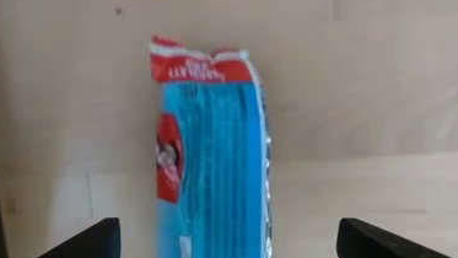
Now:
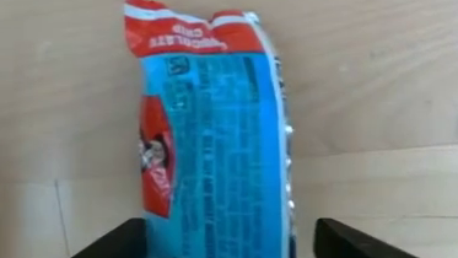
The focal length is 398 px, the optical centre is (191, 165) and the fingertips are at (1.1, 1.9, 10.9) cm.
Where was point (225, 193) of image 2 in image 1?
[220, 186]
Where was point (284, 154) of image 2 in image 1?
[264, 159]
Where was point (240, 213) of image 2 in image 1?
[230, 201]
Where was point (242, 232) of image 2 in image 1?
[232, 215]
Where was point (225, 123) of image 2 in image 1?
[222, 134]
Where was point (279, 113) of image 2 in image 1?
[262, 128]
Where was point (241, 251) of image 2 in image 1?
[231, 228]
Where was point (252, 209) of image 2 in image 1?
[240, 198]
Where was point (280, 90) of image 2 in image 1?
[263, 111]
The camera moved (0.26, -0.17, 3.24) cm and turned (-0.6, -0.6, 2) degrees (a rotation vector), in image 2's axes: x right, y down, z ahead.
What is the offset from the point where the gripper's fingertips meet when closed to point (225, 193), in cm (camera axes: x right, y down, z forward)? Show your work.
Same point in image 1: (220, 186)
Lens distortion: small
Without the rotation = (220, 186) rotated by (0.6, 0.6, -2) degrees = (225, 181)
Shift in y = 181 - 193 = -12 px
Pixels from centre = 181 - 165 = 16 px
Depth = (focal length * move down - pixels from centre * move ahead) / shift = (398 * (-0.17) - 16 * 3.24) / (-12) = (-67.66 - 51.84) / (-12) = -119.5 / (-12) = 10.0 cm
Right of the camera = (x - centre x) * depth / focal length = (225 - 191) * 10.0 / 398 = 0.9 cm
Down from the camera = (y - centre y) * depth / focal length = (193 - 165) * 10.0 / 398 = 0.7 cm
From the fingertips = (right, down, depth) - fingertips = (0.9, 0.7, 10.0) - (1.1, 1.9, 10.9) = (-0.2, -1.2, -0.9) cm
Between the fingers? maybe
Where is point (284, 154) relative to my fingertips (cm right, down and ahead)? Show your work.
Same point in image 1: (264, 159)
Lens distortion: small
Without the rotation = (264, 159) rotated by (0.6, 0.6, -2) degrees = (268, 152)
Shift in x = 268 - 284 = -16 px
Pixels from centre = 268 - 191 = 77 px
Depth = (focal length * move right - pixels from centre * move ahead) / shift = (398 * 0.26 - 77 * 3.24) / (-16) = (103.48 - 249.48) / (-16) = -146 / (-16) = 9.1 cm
Right of the camera = (x - centre x) * depth / focal length = (284 - 191) * 9.1 / 398 = 2.1 cm
Down from the camera = (y - centre y) * depth / focal length = (154 - 165) * 9.1 / 398 = -0.3 cm
From the fingertips = (right, down, depth) - fingertips = (2.1, -0.3, 9.1) - (1.1, 1.9, 10.9) = (1.0, -2.2, -1.8) cm
Between the fingers? no
